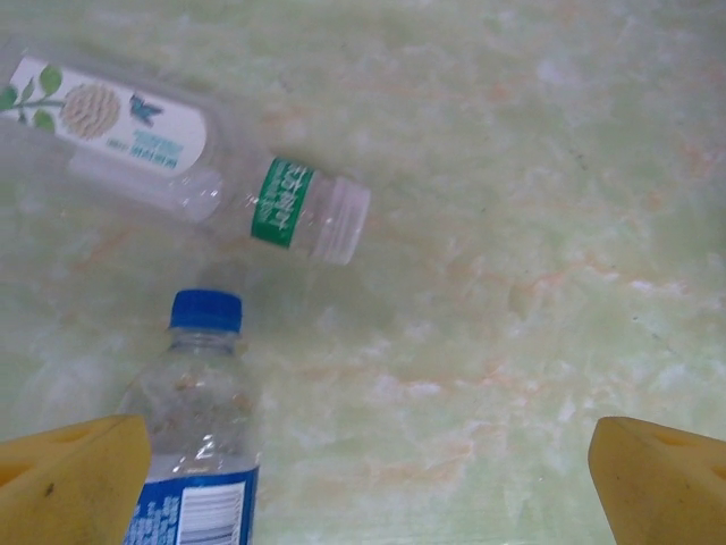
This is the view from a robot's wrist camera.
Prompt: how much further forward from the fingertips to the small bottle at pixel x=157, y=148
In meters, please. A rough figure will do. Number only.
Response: 0.11

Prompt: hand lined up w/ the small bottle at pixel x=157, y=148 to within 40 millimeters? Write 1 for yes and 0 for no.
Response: 0

